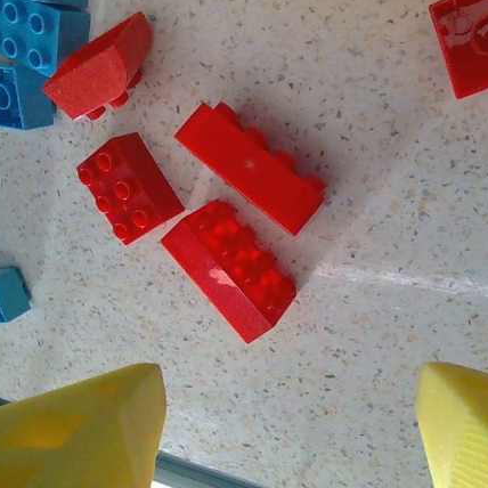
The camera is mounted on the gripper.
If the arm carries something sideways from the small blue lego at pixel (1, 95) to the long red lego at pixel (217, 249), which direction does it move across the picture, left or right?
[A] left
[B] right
B
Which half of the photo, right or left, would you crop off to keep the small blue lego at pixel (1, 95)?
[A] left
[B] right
B
